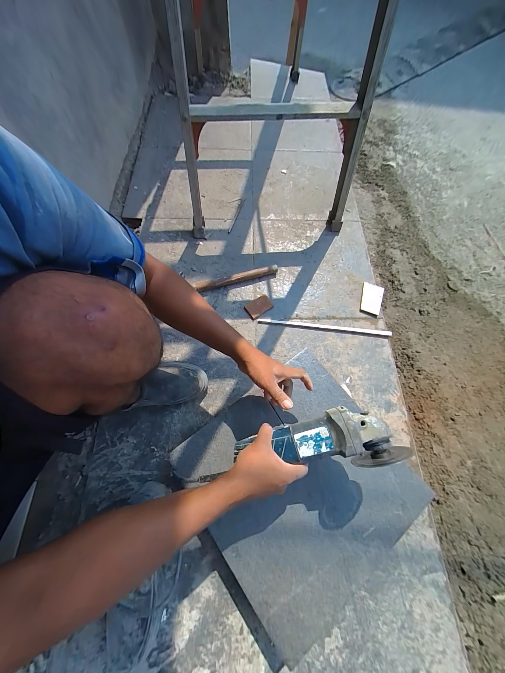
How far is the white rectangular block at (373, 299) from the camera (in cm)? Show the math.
Edge pixels: (374, 284), (368, 314)
True size ≈ 9.6 cm
Size in pixels = sqrt((374 - 368)^2 + (314 - 284)^2) = 31 px
Focal length ≈ 220 px
Depth = focal length * true size / size in pixels = 220 * 9.6 / 31 = 68.1 cm
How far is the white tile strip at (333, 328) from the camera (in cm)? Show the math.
Edge pixels: (257, 320), (392, 335)
True size ≈ 40.8 cm
Size in pixels = sqrt((392 - 257)^2 + (335 - 320)^2) = 136 px
Depth = focal length * true size / size in pixels = 220 * 40.8 / 136 = 66.0 cm
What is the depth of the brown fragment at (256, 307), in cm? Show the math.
Edge pixels: (247, 314), (269, 299)
True size ≈ 8.1 cm
Size in pixels = sqrt((269 - 247)^2 + (314 - 299)^2) = 27 px
Depth = focal length * true size / size in pixels = 220 * 8.1 / 27 = 66.0 cm
